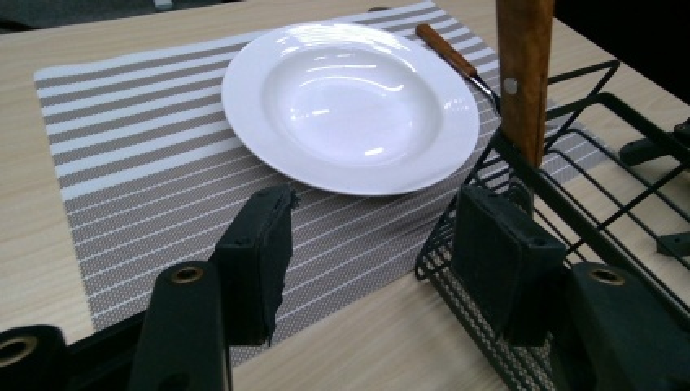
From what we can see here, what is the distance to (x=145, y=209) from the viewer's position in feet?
0.80

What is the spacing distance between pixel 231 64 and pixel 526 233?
0.28 meters

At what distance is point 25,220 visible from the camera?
22.7cm

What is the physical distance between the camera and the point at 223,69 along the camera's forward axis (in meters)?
0.34

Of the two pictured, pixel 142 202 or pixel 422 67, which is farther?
pixel 422 67

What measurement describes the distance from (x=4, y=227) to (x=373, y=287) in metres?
0.24

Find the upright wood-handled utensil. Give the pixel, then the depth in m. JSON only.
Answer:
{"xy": [523, 74], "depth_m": 0.112}

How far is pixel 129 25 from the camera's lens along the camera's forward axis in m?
0.36

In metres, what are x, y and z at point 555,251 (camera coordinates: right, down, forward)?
(0.042, 0.011, 0.070)

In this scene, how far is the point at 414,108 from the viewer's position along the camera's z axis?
0.32 m

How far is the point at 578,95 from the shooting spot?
0.39m

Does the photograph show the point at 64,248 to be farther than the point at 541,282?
Yes

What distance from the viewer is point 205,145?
0.28 metres

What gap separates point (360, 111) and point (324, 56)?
0.07 m

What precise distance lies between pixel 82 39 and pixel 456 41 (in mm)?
398

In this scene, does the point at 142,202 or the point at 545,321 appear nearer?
the point at 545,321

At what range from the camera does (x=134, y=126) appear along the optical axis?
0.28 m

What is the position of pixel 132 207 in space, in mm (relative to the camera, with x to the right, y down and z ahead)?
(-147, 8, 242)
